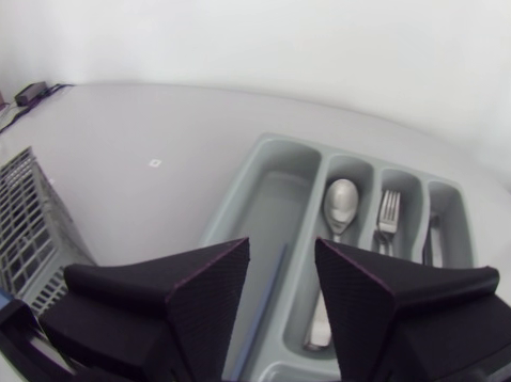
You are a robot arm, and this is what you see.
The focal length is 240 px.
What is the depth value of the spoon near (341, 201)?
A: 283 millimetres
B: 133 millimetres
A
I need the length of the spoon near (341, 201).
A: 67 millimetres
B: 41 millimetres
A
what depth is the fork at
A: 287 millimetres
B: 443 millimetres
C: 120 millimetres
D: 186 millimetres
A
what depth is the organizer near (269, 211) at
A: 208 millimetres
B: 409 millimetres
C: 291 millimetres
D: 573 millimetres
C
